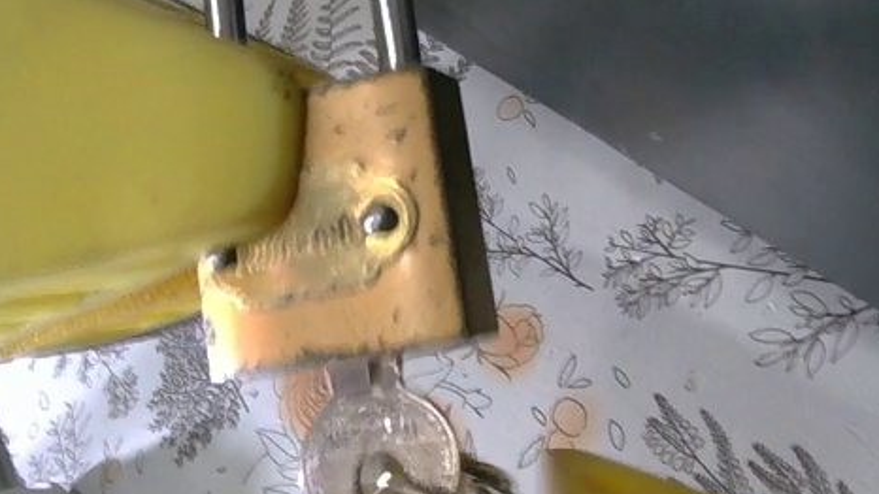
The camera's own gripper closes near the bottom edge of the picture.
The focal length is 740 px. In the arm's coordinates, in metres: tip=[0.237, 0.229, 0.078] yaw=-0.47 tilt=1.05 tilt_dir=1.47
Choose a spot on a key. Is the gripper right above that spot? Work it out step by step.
Key: pixel (378, 459)
Spot straight below the gripper: (509, 487)
Offset right in the image ~ 0.003 m
Offset up in the image ~ -0.001 m
Image right, in the arm's axes = (cos(yaw), sin(yaw)) = (cos(-0.47), sin(-0.47)) = (0.892, -0.453)
Image up, in the arm's axes = (-sin(yaw), cos(yaw)) = (0.453, 0.892)
Move = offset right * image right + offset up * image up = 0.003 * (0.892, -0.453) + (-0.001) * (0.453, 0.892) = (0.002, -0.002) m
Target = tip + move = (0.237, 0.229) + (0.002, -0.002) = (0.239, 0.227) m
Length of the move = sqrt(0.002**2 + (-0.002)**2) = 0.003 m
Lined up (within 0.02 m)? 0.003 < 0.02, so yes
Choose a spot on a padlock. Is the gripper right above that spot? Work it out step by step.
Padlock: pixel (372, 236)
Spot straight below the gripper: (509, 487)
Offset right in the image ~ 0.011 m, after correcting for the viewing angle (in raw pixels, the point is left of the landing spot)
Offset up in the image ~ 0.016 m
Image right, in the arm's axes = (cos(yaw), sin(yaw)) = (cos(-0.47), sin(-0.47)) = (0.892, -0.453)
Image up, in the arm's axes = (-sin(yaw), cos(yaw)) = (0.453, 0.892)
Move = offset right * image right + offset up * image up = 0.011 * (0.892, -0.453) + 0.016 * (0.453, 0.892) = (0.017, 0.009) m
Target = tip + move = (0.237, 0.229) + (0.017, 0.009) = (0.254, 0.238) m
Length of the move = sqrt(0.017**2 + 0.009**2) = 0.019 m
Lined up (within 0.02 m)? 0.019 < 0.02, so yes
